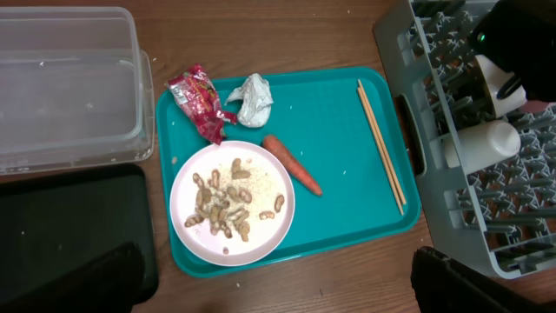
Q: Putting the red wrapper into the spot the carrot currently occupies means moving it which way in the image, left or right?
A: right
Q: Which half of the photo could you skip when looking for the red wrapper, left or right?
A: right
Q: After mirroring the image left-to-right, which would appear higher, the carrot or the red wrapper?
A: the red wrapper
